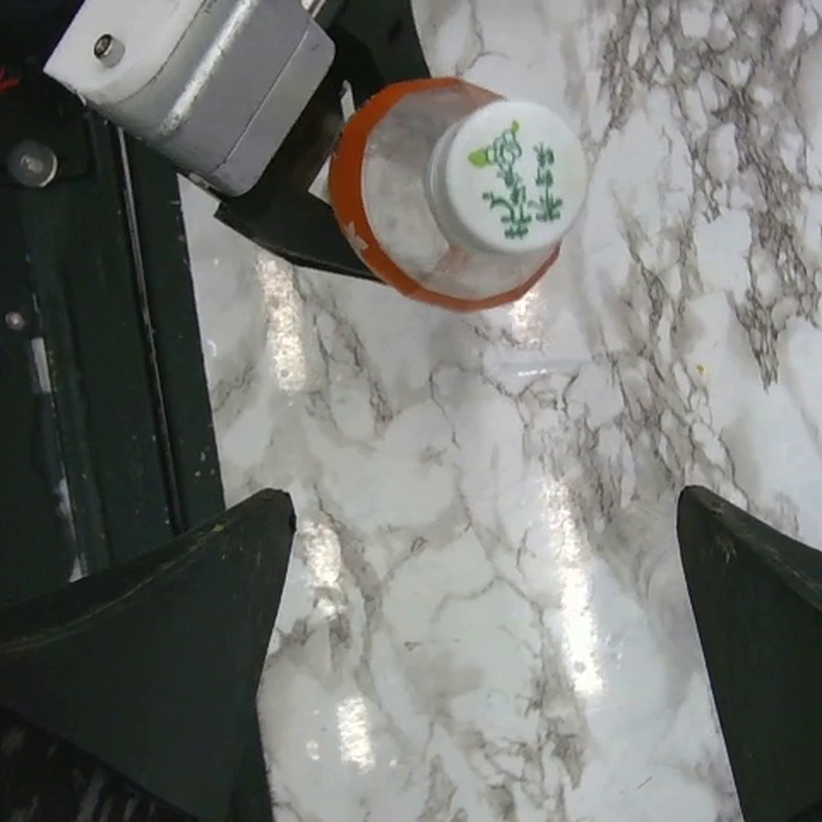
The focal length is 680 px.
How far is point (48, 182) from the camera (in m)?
0.431
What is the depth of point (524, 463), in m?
0.458
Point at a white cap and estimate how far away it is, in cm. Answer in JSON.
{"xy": [507, 175], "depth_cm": 12.9}
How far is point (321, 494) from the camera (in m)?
0.451
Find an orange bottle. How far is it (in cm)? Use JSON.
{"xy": [458, 184], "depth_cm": 12.7}
